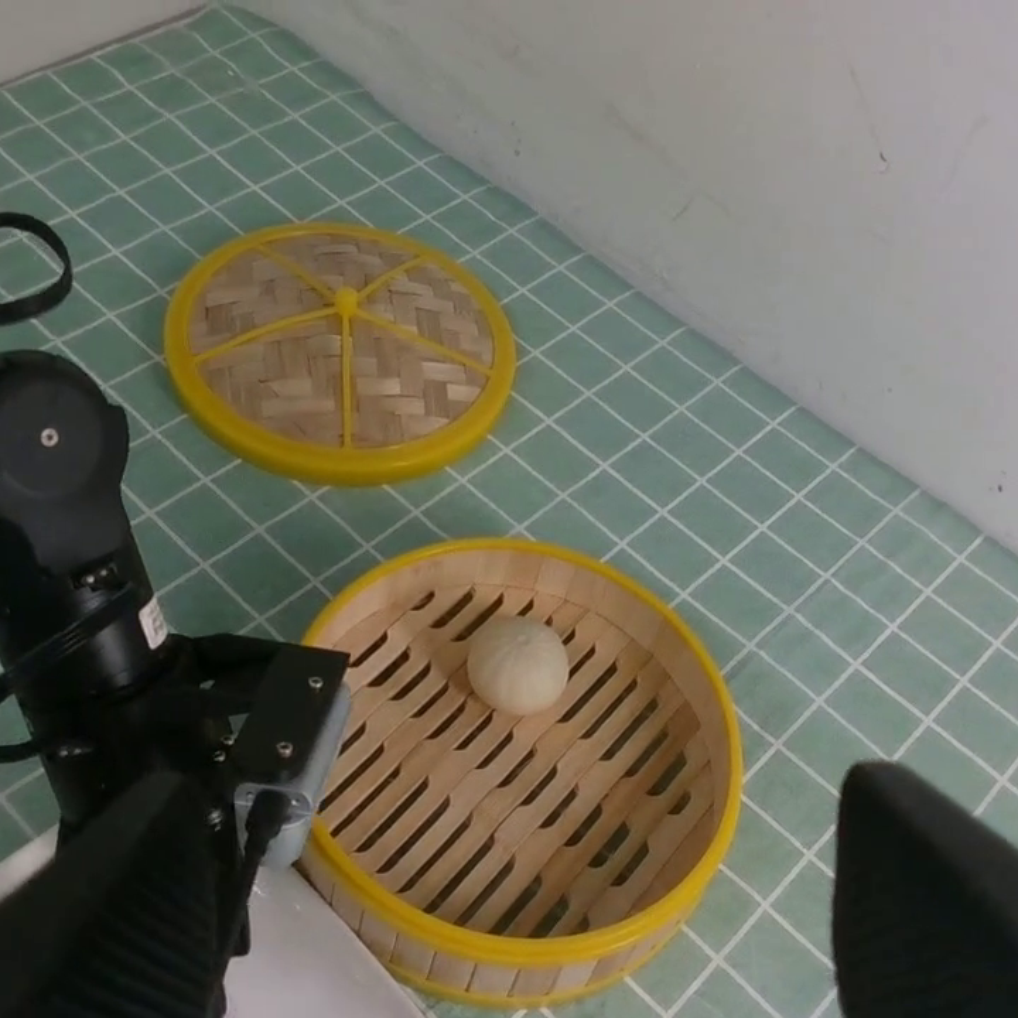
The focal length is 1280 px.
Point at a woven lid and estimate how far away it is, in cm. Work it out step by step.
Pixel: (337, 334)
Opposite edges: (166, 336), (514, 371)
Apparent size = √((514 − 166)² + (371 − 336)²) = 350 px
Actual size ≈ 22.1 cm
Depth = focal length × actual size / apparent size = 1280 × 22.1 / 350 = 80.8 cm
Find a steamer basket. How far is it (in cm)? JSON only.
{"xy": [519, 843], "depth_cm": 61.4}
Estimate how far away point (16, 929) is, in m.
0.09
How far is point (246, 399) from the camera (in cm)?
77.8
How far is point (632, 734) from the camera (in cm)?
65.9
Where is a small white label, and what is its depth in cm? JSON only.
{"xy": [154, 627], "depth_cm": 46.4}
